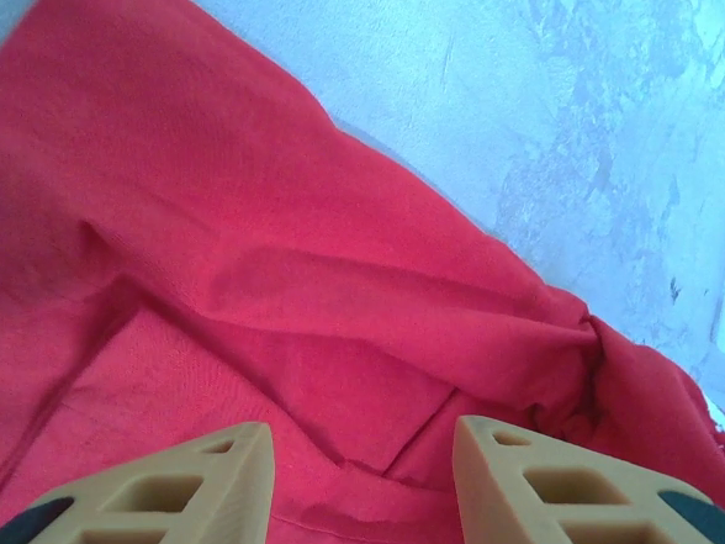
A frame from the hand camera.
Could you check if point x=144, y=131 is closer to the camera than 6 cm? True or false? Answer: False
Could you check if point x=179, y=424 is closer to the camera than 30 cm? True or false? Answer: True
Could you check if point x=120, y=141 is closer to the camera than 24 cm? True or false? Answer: True
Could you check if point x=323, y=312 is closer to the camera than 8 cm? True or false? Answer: False
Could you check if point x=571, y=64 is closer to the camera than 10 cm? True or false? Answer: False
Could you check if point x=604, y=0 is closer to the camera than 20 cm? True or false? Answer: False
